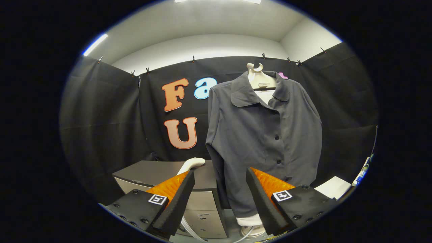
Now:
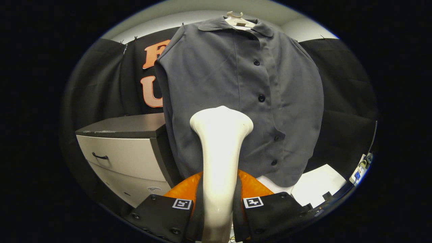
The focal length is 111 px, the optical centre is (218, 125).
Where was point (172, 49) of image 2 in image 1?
[217, 131]
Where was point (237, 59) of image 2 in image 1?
[264, 138]
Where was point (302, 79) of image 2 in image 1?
[307, 137]
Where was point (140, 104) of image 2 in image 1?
[165, 143]
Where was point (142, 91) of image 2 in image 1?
[168, 134]
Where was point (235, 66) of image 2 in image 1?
[263, 144]
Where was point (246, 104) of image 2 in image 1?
[270, 166]
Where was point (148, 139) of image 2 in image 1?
[211, 192]
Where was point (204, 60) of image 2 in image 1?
[242, 141]
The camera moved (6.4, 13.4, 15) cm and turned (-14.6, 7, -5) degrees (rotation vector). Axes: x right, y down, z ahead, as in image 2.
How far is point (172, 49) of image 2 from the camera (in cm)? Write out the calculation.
In image 1: (217, 131)
Lens distortion: too large to triangulate
Estimated depth ≈ 17.3 cm
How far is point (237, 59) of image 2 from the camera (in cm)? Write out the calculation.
In image 1: (264, 138)
Lens distortion: too large to triangulate
Estimated depth ≈ 19.9 cm
